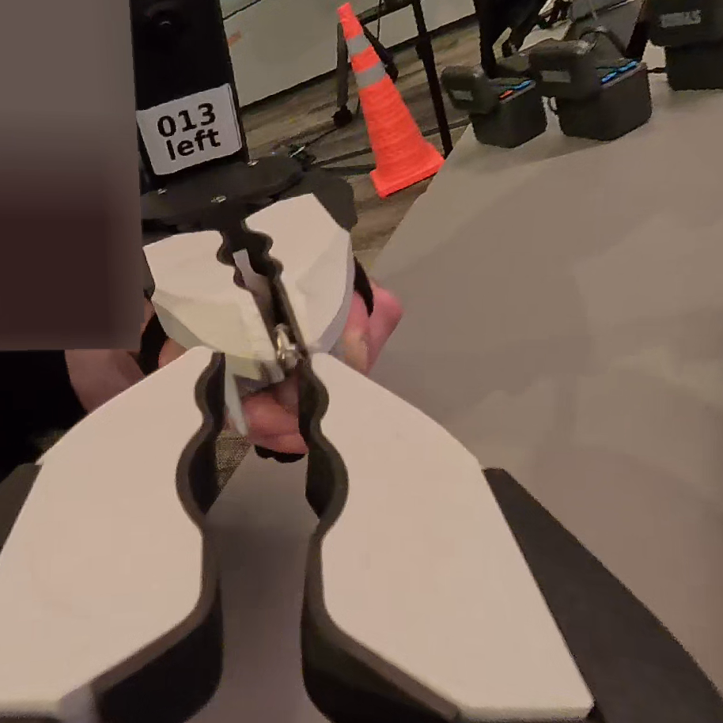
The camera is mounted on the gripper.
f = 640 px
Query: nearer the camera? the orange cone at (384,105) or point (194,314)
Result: Point (194,314).
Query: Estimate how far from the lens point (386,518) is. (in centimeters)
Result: Its depth is about 8.7 cm.
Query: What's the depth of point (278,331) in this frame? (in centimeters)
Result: The depth is 16.4 cm.
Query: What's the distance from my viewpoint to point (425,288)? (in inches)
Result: It's roughly 19.4 in from the lens.
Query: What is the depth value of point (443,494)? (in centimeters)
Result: About 9.2 cm from the camera.
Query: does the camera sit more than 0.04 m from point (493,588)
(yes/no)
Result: Yes
